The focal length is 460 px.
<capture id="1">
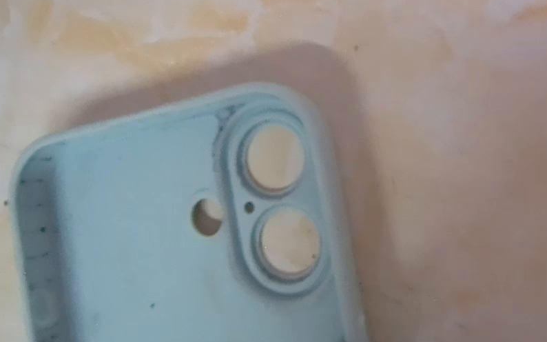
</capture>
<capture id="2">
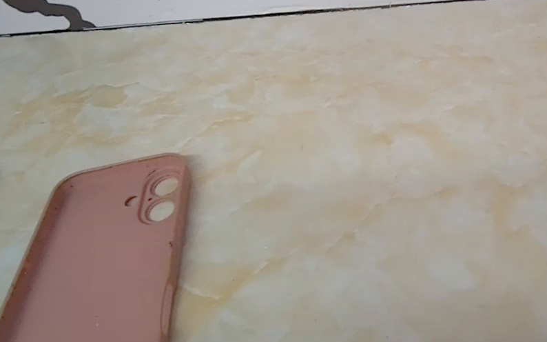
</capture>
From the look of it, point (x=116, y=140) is 0.340 meters from the camera.
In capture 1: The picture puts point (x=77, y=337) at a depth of 0.126 meters.
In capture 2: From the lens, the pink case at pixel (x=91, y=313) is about 0.246 meters away.
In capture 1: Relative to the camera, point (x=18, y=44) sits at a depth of 0.133 meters.
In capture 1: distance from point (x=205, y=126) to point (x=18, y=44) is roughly 0.056 meters
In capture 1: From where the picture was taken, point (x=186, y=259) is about 0.114 meters away.
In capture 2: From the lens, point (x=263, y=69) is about 0.369 meters away.
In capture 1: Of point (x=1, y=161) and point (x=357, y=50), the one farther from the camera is point (x=1, y=161).
